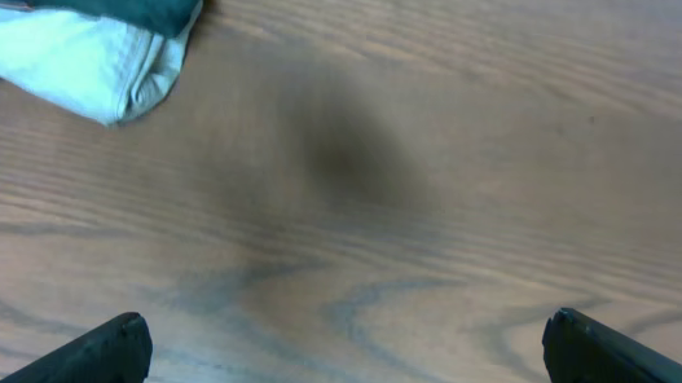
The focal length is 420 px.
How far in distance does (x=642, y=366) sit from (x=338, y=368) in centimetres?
23.9

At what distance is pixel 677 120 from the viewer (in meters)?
0.393

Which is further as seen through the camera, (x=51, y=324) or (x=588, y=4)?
(x=588, y=4)

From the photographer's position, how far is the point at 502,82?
378 millimetres

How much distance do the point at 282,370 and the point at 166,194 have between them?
0.147 m

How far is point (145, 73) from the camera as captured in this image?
30.2 centimetres

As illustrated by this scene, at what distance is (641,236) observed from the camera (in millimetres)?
347

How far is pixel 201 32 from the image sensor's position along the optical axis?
13.85 inches

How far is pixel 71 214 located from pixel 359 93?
0.761 ft

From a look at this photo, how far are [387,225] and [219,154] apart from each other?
138mm

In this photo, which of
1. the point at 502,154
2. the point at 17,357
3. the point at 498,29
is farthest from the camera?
the point at 498,29

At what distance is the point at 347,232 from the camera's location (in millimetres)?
314

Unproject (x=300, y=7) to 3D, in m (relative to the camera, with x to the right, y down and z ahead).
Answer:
(-0.036, -0.166, 0.374)

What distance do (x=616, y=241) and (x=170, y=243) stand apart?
35.1cm

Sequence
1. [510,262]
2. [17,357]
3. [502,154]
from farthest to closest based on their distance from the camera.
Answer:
[502,154], [510,262], [17,357]

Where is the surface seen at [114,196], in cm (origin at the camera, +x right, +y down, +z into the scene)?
(-16.0, 0.3, 30.0)

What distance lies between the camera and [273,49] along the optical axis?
356mm

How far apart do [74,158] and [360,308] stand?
23.2 centimetres

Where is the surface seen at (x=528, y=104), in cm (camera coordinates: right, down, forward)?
(17.0, -7.9, 37.4)

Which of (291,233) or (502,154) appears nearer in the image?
(291,233)

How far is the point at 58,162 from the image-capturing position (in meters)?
0.302

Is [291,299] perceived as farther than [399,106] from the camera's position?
No

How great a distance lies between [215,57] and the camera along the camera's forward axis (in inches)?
13.62
